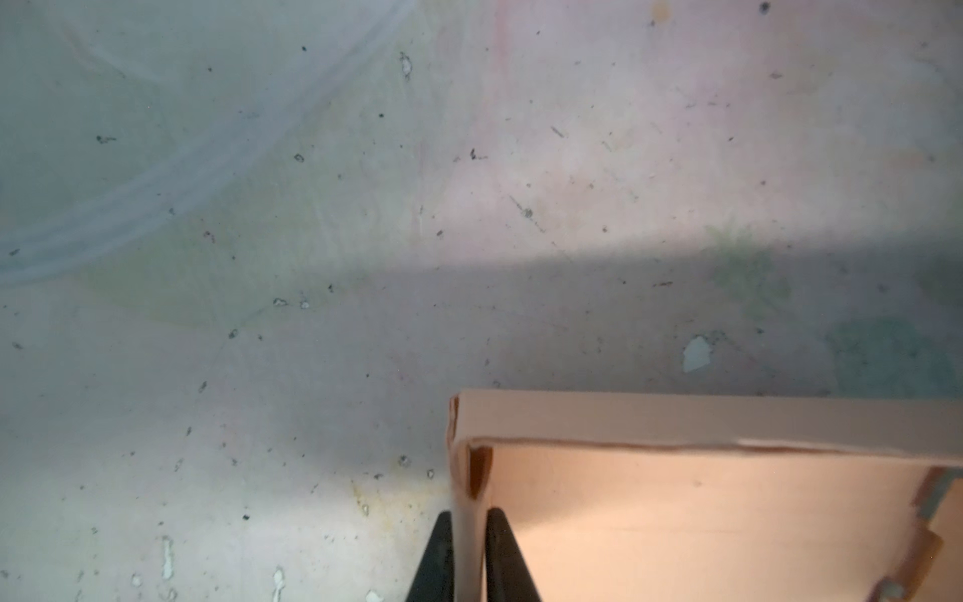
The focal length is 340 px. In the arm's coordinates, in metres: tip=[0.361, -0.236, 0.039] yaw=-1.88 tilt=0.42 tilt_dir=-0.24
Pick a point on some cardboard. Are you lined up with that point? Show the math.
Cardboard: pixel (677, 521)
Spot straight below the gripper: (467, 472)
Offset right in the image ≈ 0.068 m
Offset up in the image ≈ -0.008 m
Image right, in the arm's axes = (cos(yaw), sin(yaw)) = (cos(-1.88), sin(-1.88)) = (-0.304, -0.953)
Image up, in the arm's axes = (-sin(yaw), cos(yaw)) = (0.953, -0.304)
Move = offset right × image right + offset up × image up = 0.068 × (-0.304, -0.953) + (-0.008) × (0.953, -0.304) = (-0.028, -0.062) m
Goal = tip + move = (0.361, -0.236) + (-0.028, -0.062) = (0.333, -0.298) m
Length of the move = √((-0.028)² + (-0.062)²) = 0.068 m
Lined up (within 0.02 m)? 0.068 ≥ 0.02, so no
